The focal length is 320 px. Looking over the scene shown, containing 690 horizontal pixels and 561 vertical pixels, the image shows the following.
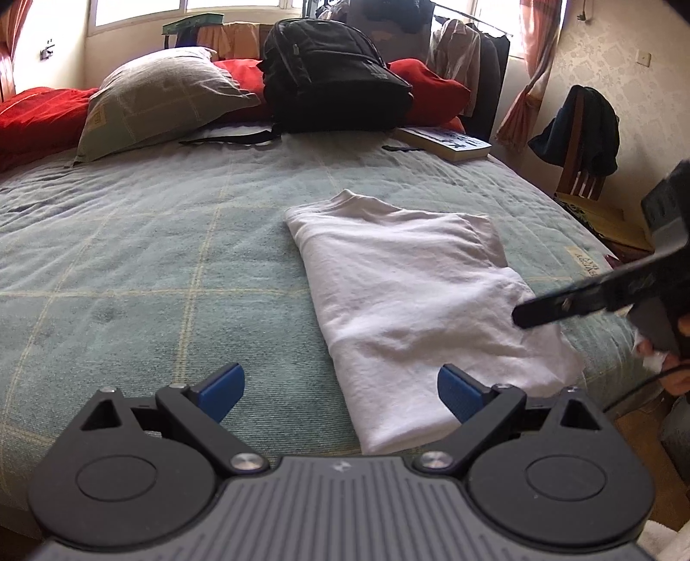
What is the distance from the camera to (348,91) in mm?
597

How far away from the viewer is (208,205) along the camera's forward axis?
36.9 cm

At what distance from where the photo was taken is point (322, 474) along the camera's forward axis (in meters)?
0.06

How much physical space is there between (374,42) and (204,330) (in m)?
1.94

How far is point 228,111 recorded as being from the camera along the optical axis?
2.029ft

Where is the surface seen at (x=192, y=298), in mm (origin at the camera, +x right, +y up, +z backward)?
(-125, -5, -249)

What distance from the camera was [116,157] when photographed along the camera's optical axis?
514mm

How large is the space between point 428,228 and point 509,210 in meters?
0.27

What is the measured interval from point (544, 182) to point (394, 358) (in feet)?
6.07

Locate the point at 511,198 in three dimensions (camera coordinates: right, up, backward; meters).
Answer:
(0.343, 0.188, -0.567)

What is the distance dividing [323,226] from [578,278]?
0.38m

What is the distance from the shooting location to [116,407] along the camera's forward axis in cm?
7.0

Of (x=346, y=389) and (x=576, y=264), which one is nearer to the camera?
(x=346, y=389)

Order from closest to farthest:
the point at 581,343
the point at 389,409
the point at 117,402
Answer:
the point at 117,402, the point at 389,409, the point at 581,343

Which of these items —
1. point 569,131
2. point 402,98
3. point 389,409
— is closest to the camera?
point 389,409

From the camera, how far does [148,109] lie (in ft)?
1.76

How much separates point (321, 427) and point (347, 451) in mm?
22

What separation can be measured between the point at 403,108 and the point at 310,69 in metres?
0.26

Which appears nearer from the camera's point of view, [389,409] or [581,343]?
[389,409]

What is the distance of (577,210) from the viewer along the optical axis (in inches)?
36.75

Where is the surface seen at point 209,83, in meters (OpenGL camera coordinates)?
(-0.306, 0.483, -0.588)

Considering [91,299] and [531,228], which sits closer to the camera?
[91,299]

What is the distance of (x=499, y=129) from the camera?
5.865ft
